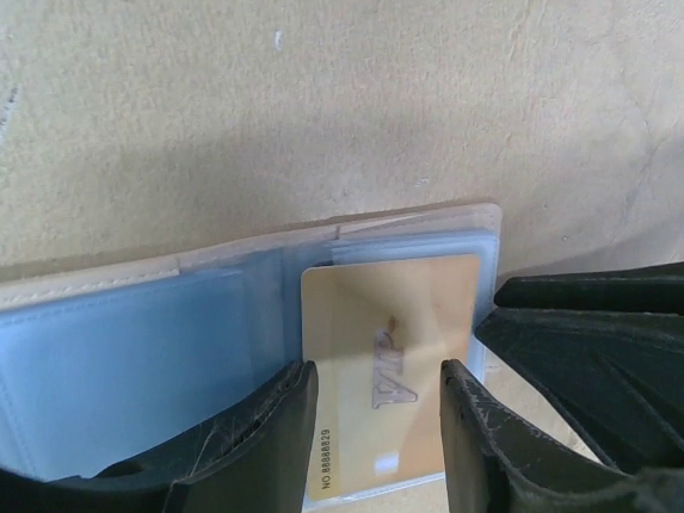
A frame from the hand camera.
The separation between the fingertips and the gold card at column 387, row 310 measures 2.0 centimeters.
